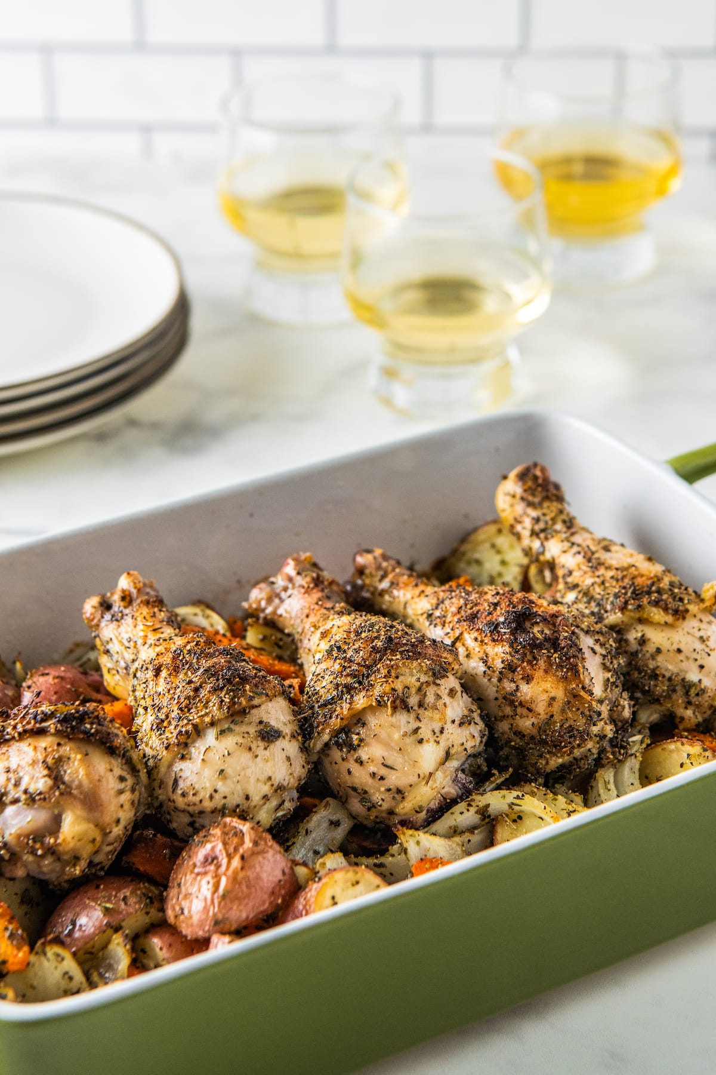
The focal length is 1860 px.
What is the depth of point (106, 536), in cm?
62.4
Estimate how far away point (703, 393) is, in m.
0.837
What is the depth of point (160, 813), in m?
0.550
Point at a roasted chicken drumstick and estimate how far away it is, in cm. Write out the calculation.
Position in the image: (514, 663)
Endpoints: (362, 552), (617, 741)
Apparent size = √((617 − 362)² + (741 − 552)²) = 317 px
Actual size ≈ 9.8 cm
Depth = focal length × actual size / apparent size = 1860 × 9.8 / 317 = 57.5 cm
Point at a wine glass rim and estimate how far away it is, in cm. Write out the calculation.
Position in the image: (451, 217)
Endpoints: (348, 196), (541, 189)
Apparent size = √((541 − 348)² + (196 − 189)²) = 193 px
Actual size ≈ 8.2 cm
Depth = focal length × actual size / apparent size = 1860 × 8.2 / 193 = 79.0 cm
